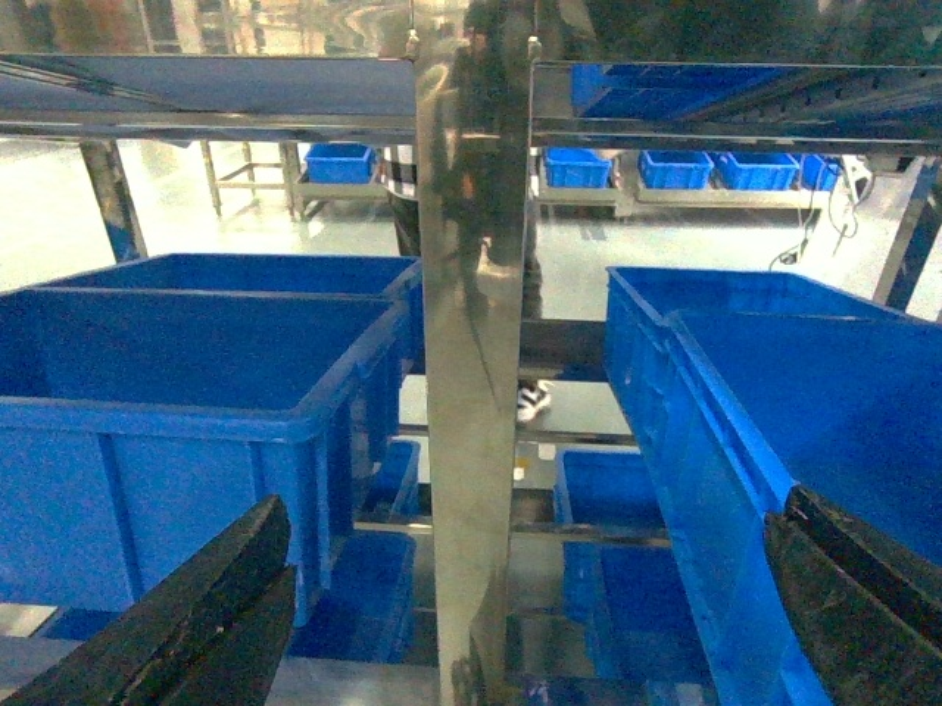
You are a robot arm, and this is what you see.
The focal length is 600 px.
I need the distance between the fingertips and the shelf post at pixel (471, 369). 137 mm
